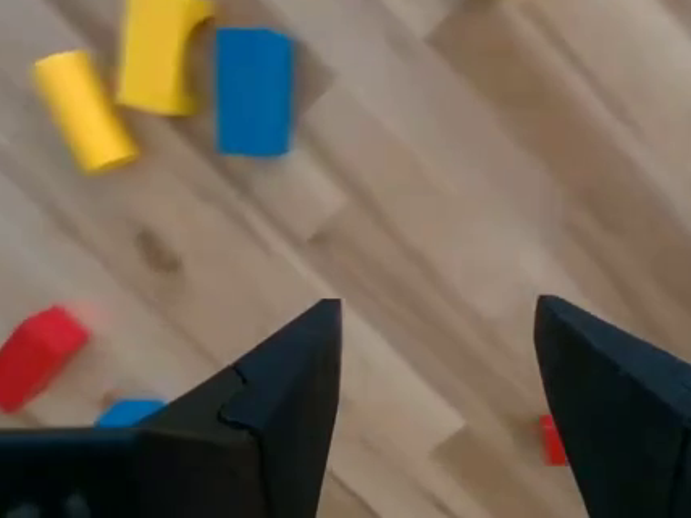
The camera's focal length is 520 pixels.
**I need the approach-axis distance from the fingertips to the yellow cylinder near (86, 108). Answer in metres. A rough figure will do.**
0.18

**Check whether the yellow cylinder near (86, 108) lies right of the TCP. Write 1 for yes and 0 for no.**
0

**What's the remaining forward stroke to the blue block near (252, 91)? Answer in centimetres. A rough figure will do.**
17

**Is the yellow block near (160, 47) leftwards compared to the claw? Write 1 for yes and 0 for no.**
1

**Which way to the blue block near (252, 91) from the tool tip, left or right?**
left

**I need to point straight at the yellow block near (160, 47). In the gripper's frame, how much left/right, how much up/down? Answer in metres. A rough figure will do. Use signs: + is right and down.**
[-0.13, -0.05]

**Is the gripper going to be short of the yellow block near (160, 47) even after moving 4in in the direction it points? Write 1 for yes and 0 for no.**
1

